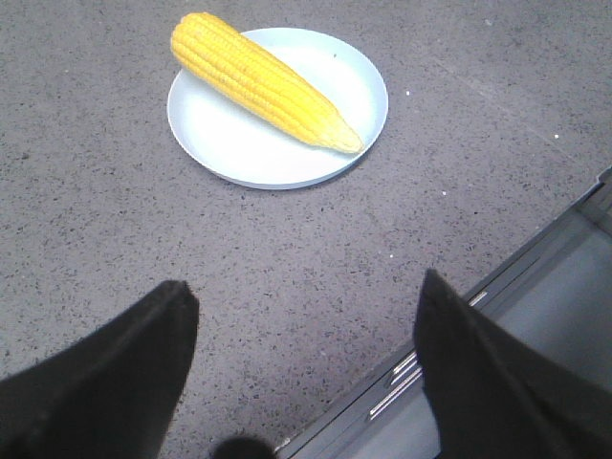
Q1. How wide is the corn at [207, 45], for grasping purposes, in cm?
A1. I'd say 4.6 centimetres.

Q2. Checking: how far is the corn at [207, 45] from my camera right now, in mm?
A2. Estimated at 371 millimetres.

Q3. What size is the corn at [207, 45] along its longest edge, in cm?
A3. Around 17.9 centimetres long.

